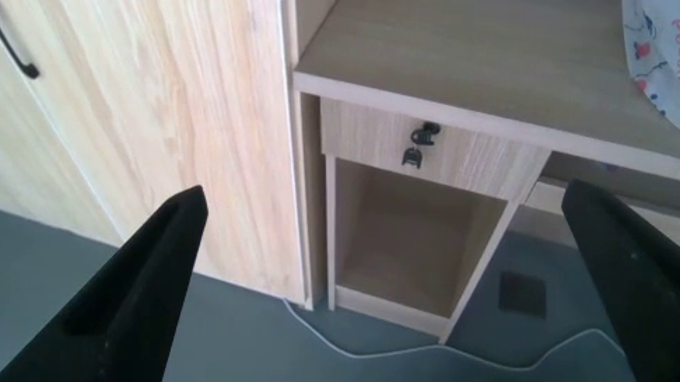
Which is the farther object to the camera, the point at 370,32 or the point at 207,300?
the point at 207,300

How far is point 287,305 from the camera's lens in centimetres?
113.9

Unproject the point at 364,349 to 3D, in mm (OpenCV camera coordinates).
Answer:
(58, 381, 1085)

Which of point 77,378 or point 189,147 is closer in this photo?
point 77,378

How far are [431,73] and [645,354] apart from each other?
523 mm

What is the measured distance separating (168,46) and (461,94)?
0.37 metres

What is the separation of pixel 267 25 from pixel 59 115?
0.46 meters

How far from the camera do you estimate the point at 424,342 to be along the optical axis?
1097 millimetres

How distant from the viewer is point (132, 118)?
2.382 ft

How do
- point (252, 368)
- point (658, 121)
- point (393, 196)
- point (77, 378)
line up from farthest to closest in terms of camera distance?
point (393, 196)
point (252, 368)
point (658, 121)
point (77, 378)

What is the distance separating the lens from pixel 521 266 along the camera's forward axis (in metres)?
1.22

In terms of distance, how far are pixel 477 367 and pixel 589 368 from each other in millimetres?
266

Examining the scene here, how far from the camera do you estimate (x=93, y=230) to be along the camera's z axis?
3.549 ft

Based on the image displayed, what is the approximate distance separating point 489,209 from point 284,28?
0.49m

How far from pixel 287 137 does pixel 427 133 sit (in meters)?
0.20

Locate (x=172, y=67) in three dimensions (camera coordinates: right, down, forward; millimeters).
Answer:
(-224, -164, 624)

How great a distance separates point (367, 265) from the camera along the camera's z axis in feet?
3.50

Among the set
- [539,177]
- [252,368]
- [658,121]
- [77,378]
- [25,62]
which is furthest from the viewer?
[252,368]

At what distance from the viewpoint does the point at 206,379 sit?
103.2 centimetres

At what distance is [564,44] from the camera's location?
0.64 meters

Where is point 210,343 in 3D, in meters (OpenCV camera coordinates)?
(-0.312, 0.368, 1.087)

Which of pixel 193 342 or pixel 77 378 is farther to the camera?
pixel 193 342

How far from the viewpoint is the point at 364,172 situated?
988 millimetres
